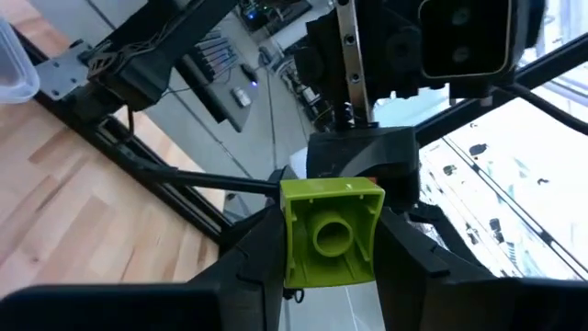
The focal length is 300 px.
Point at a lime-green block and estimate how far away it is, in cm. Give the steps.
Location: (332, 231)
Opposite edges: (331, 178), (336, 285)
Size in the image = √((336 - 331)² + (285 - 178)²) = 107 px
Physical size ≈ 3.5 cm
Distance from the camera = focal length × physical size / size in the image = 300 × 3.5 / 107 = 9.8 cm
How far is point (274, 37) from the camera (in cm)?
502.0
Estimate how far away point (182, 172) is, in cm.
54.0
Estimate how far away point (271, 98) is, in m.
5.094
